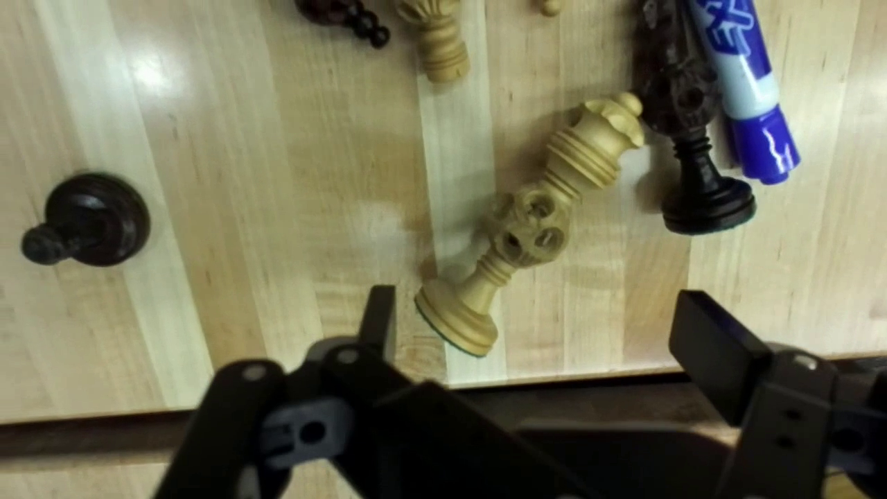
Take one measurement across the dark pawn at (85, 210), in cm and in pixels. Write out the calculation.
True size ~ 3.4 cm
Edges: (84, 262), (86, 174)
Size in the image = sqrt((86 - 84)**2 + (262 - 174)**2) = 88 px
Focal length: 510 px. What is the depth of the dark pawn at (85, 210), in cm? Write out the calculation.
Depth = focal length * true size / size in the image = 510 * 3.4 / 88 = 19.7 cm
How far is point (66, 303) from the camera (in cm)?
21.4
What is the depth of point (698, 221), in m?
0.179
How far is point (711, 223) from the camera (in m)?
0.176
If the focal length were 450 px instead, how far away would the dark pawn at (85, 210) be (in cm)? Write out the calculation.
Depth = focal length * true size / size in the image = 450 * 3.4 / 88 = 17.4 cm
